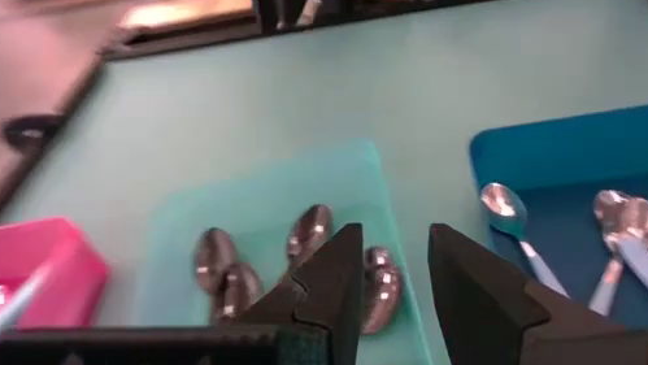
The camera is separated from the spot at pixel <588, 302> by 26cm.
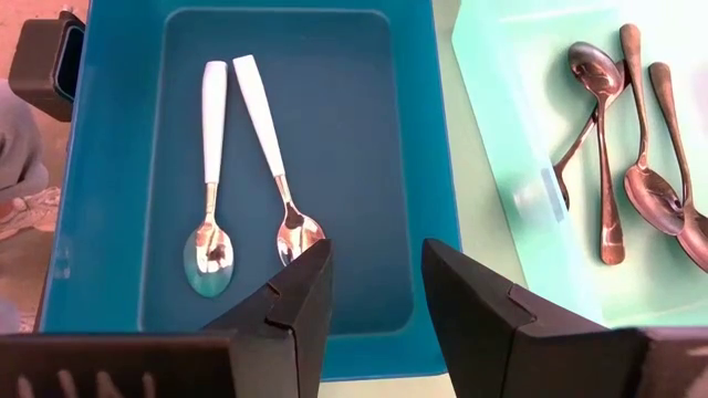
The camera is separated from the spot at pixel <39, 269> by 21cm.
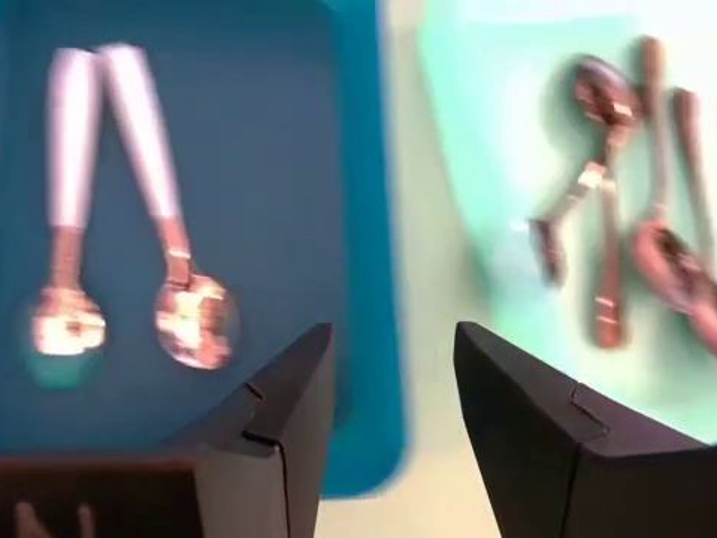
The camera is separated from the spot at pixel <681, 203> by 28cm.
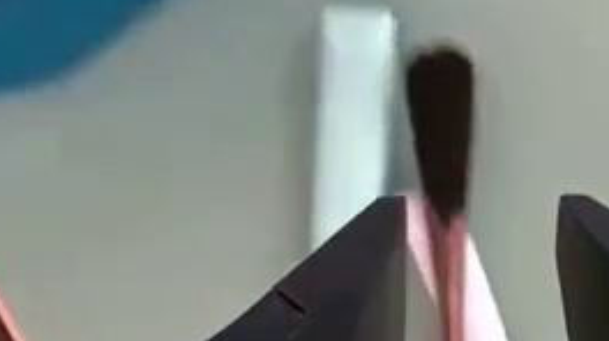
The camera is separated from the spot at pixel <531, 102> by 19cm.
